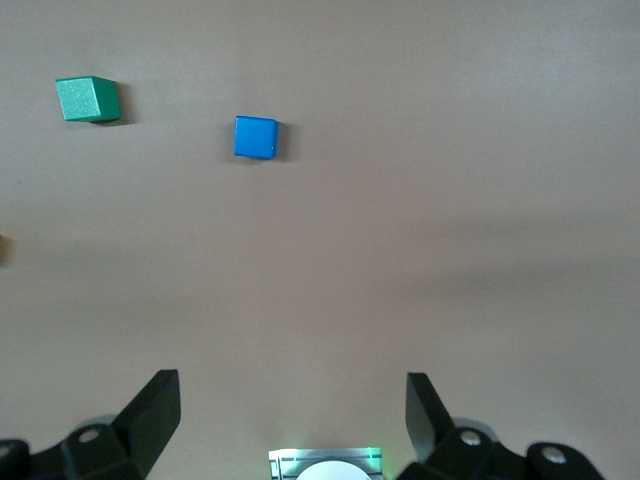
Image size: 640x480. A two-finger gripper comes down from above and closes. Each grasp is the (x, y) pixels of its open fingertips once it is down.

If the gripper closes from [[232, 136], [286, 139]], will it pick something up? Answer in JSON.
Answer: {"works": true}

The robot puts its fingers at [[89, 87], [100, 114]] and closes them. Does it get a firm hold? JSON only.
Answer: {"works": false, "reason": "too_narrow"}

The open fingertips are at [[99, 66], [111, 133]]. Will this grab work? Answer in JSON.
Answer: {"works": true}

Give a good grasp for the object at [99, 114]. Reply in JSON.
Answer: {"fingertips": [[83, 70], [106, 130]]}

